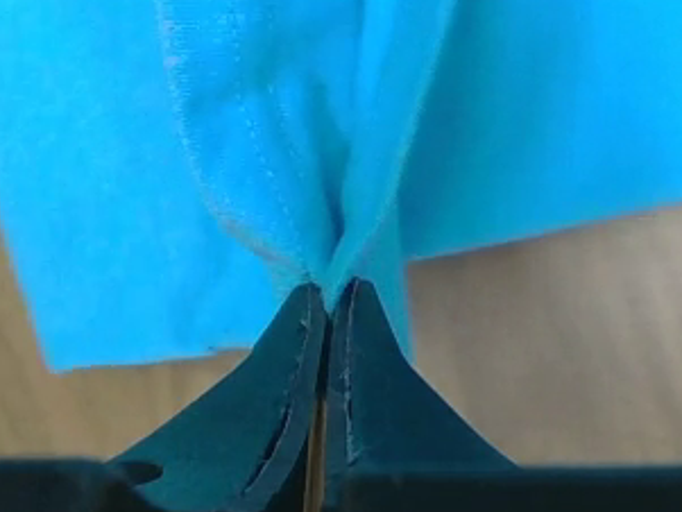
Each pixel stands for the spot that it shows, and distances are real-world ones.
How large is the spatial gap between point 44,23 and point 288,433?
112 millimetres

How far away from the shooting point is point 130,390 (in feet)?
0.697

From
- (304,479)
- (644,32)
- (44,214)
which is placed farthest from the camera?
(44,214)

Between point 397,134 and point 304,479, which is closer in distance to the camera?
point 304,479

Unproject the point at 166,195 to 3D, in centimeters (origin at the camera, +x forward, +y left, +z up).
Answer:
(17.7, 3.4, 1.2)

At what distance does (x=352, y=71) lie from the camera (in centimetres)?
14.3

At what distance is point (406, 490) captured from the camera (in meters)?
0.034

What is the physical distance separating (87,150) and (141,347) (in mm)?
44

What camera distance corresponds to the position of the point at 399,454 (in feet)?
0.262

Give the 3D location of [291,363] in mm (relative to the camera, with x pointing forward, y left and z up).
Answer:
(106, 6, -12)

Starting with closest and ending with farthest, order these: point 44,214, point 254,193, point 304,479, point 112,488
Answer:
point 112,488 < point 304,479 < point 254,193 < point 44,214

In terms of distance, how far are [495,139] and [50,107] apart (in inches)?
3.36

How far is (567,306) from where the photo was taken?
18.6cm

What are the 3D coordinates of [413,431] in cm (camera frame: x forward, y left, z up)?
(8.6, -0.7, -1.6)

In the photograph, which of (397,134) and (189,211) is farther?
(189,211)

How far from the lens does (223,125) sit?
5.29 inches

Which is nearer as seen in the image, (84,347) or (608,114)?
(608,114)

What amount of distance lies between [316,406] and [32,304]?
11.8 centimetres

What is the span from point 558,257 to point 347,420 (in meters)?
0.105

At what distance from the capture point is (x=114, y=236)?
0.182m

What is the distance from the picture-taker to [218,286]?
18.3 centimetres

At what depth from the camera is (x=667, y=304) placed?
0.599 feet

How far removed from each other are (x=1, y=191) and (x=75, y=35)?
0.128ft
